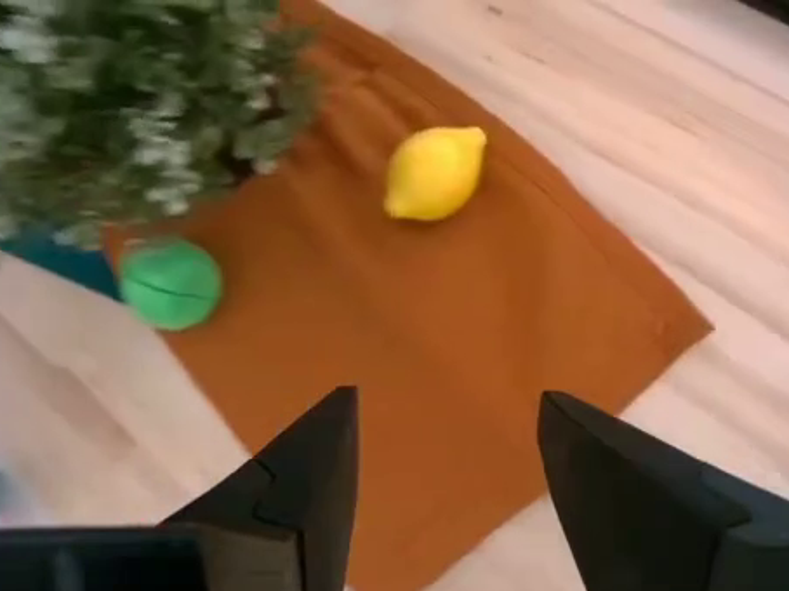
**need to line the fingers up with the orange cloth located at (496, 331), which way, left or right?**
right

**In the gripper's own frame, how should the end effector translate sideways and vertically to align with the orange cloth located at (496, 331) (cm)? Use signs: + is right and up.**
[5, -5]

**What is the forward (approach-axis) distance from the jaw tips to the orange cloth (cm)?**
17

